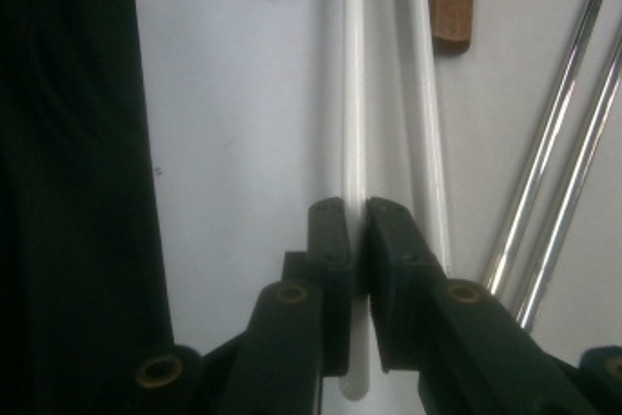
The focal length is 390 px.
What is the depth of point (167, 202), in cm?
13.8
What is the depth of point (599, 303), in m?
0.135
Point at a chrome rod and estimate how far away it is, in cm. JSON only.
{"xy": [575, 173], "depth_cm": 14.1}
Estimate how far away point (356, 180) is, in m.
0.120
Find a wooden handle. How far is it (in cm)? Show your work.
Position in the image: (457, 8)
Endpoints: (432, 19), (470, 19)
Apparent size = 470 - 432 = 38 px
Real size ~ 1.4 cm
Distance from the camera = focal length * real size / apparent size = 390 * 1.4 / 38 = 14.4 cm
